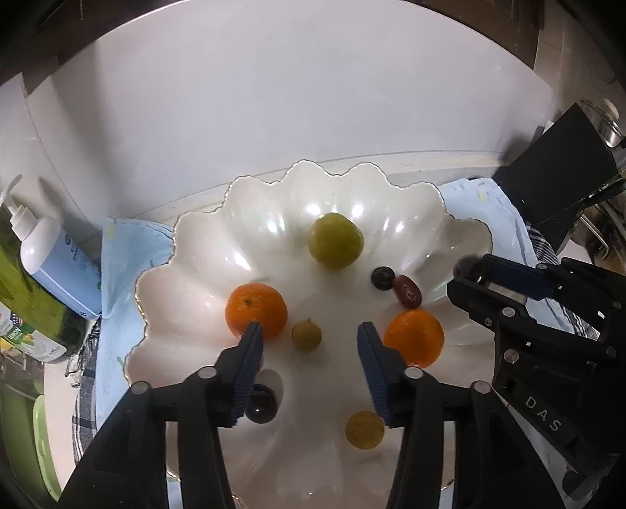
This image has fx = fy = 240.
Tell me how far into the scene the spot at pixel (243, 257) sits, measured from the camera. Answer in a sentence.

The camera sees the spot at pixel (243, 257) at a depth of 213 mm.

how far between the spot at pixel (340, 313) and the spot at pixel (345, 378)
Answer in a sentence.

The direct distance between the spot at pixel (340, 313) and the spot at pixel (345, 378) works out to 54 mm.

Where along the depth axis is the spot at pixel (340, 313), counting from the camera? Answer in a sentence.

From where the picture was taken, the spot at pixel (340, 313) is about 197 mm away.

